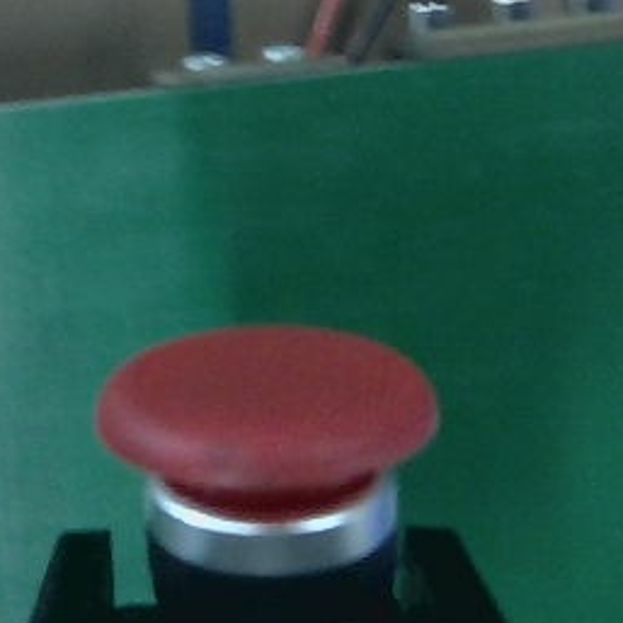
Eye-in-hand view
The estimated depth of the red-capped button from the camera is 150 millimeters.
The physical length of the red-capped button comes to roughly 47 millimeters.
